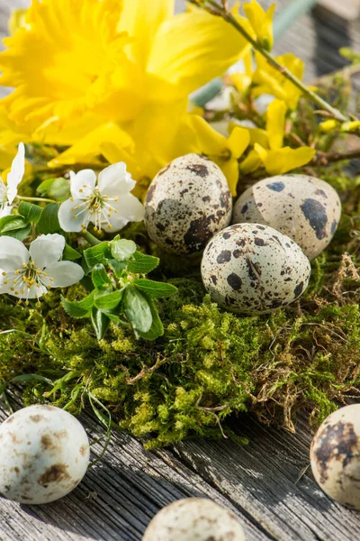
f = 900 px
[request] How wide does the hand have to open to take the speckled quail egg @ (x=254, y=269) in m? Leave out the unit.
[reply] 0.027
[request] will need to grip the white blossom flower @ (x=101, y=200), how wide is it
Report lengths in m. Leave out the unit.
[reply] 0.025
[request] gripper aperture needed for the daffodil petal @ (x=195, y=49) in m? Leave out the unit.
[reply] 0.025
[request] Exceeds 0.014 m in width: the leafy sprig?
[reply] Yes
[request] What's the overall length of the white petal @ (x=16, y=173) in m? Leave out the unit.
[reply] 0.019
[request] Of the leafy sprig and the daffodil petal @ (x=195, y=49), which sits deeper in the scene?
[reply] daffodil petal
